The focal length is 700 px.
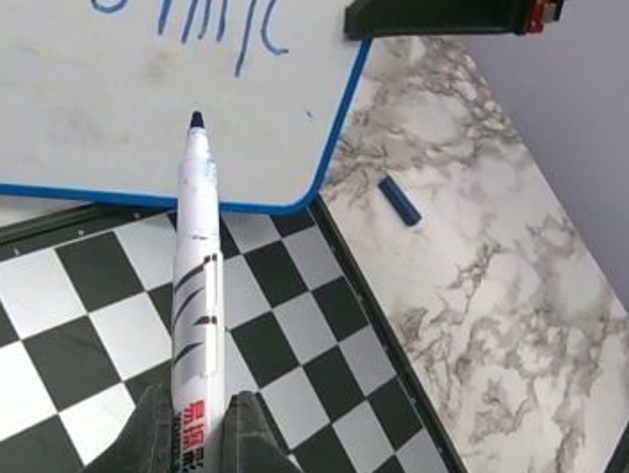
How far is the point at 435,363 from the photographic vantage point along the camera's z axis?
1.658 feet

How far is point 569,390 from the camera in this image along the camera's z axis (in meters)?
0.612

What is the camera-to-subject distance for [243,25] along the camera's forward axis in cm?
32.9

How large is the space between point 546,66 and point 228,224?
481 millimetres

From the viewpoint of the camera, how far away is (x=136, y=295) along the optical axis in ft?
1.100

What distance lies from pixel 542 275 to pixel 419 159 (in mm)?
167

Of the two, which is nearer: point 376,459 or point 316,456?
point 316,456

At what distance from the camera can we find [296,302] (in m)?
0.406

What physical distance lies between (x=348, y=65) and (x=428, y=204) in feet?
0.789

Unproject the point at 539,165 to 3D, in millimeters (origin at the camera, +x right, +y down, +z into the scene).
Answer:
(238, -74, 791)

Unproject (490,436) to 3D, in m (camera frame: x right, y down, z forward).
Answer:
(0.129, 0.146, 0.513)

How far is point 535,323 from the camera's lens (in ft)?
2.030

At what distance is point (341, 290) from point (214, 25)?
7.17 inches

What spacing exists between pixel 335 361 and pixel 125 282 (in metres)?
0.137

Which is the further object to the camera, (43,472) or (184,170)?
(43,472)

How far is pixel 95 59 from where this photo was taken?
0.996 feet

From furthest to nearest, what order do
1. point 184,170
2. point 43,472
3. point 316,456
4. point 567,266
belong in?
point 567,266, point 316,456, point 43,472, point 184,170

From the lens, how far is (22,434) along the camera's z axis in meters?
0.269

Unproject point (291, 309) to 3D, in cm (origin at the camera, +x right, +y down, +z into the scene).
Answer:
(-1.4, 4.2, 40.2)

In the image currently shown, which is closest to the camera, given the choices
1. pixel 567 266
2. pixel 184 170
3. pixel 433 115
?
pixel 184 170

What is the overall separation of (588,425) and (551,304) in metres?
0.111

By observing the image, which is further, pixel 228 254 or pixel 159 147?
pixel 228 254

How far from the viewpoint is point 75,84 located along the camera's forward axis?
0.305 m
